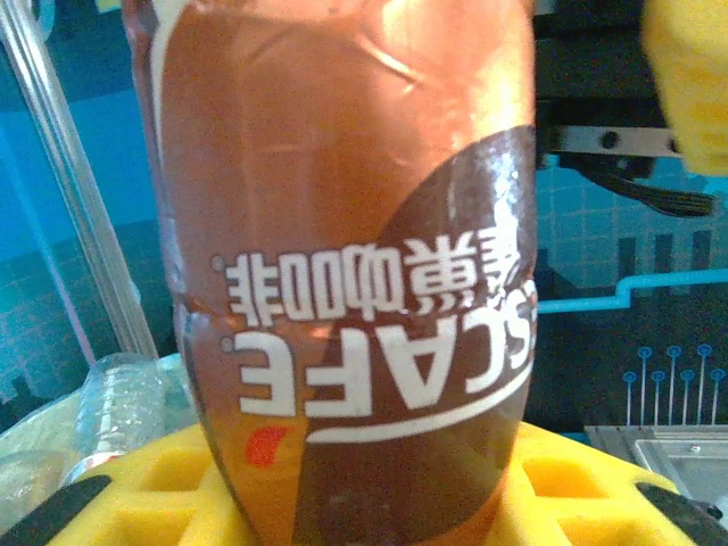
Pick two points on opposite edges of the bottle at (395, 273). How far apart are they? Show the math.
True size ≈ 4.8 cm
Endpoints: (167, 273), (531, 273)
Size in the image = 531 - 167 = 364 px
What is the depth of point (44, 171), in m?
0.653
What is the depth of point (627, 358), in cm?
62.3
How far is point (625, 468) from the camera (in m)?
0.065
